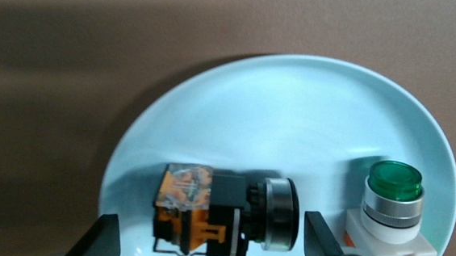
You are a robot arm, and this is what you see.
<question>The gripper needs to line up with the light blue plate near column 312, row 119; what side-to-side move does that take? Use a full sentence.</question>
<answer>Laterally, the light blue plate near column 312, row 119 lies away from the gripper tips by 5.0 cm right.</answer>
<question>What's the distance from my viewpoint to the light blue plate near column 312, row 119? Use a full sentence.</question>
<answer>The light blue plate near column 312, row 119 sits 15.8 cm from the camera.</answer>
